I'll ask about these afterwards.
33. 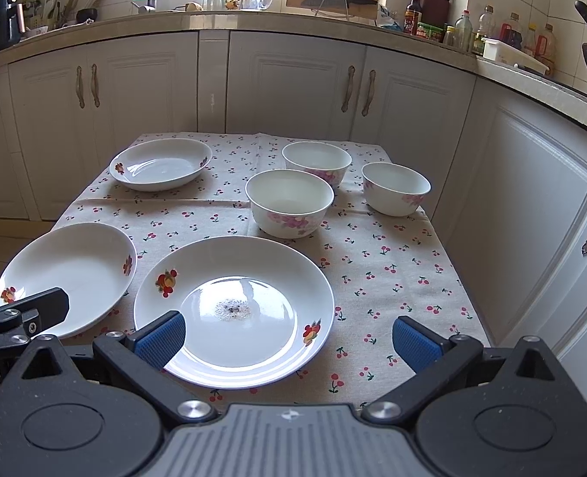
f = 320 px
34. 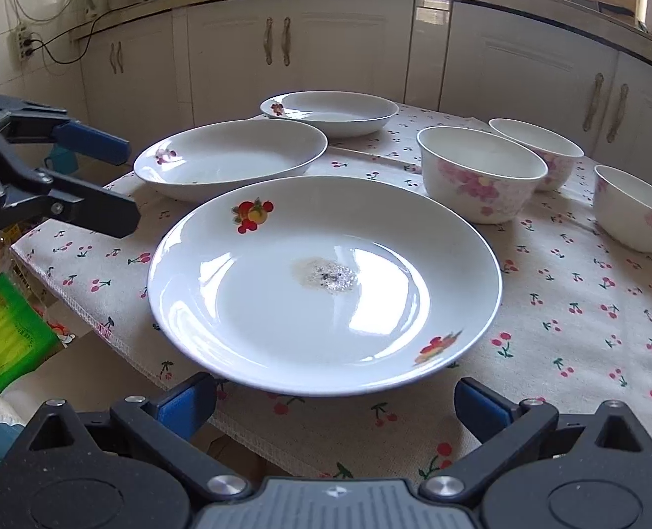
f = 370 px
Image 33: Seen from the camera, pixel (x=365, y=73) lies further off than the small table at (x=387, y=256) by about 42.7 centimetres.
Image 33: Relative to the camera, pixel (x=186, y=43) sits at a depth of 74.4 centimetres.
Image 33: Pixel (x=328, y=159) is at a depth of 53.6 centimetres.
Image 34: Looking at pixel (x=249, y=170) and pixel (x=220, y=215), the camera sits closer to pixel (x=220, y=215).
